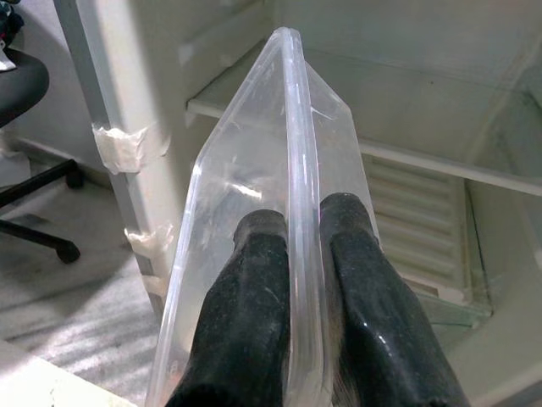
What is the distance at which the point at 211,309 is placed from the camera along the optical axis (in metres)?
0.06

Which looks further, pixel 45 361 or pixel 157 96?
pixel 45 361

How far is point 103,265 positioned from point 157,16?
817mm

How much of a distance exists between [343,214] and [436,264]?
0.38m

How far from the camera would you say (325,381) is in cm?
7.2

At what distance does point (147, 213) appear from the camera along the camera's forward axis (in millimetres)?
326

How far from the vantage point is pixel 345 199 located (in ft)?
0.29

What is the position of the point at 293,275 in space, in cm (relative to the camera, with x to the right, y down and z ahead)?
(0.5, 1.6, 7.4)

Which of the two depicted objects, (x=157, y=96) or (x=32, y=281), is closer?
(x=157, y=96)

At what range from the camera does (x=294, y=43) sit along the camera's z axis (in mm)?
137

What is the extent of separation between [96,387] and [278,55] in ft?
2.67

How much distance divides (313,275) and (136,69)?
231 millimetres

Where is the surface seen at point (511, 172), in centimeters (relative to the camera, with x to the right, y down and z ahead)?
(30.5, -3.5, 42.2)

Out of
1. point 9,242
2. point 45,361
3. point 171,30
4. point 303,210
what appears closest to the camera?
point 303,210

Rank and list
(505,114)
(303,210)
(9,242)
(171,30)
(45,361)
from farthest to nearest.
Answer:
(9,242) > (45,361) > (505,114) > (171,30) > (303,210)

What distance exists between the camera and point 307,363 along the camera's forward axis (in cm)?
7.1

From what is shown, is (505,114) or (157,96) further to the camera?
(505,114)

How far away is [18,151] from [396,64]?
125.6cm

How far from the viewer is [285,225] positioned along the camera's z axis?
3.36 inches

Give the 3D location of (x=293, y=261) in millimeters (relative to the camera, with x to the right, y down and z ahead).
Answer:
(5, 14, 76)

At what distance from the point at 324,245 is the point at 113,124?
233 mm

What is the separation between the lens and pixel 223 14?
0.35m

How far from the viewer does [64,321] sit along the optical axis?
0.81 m
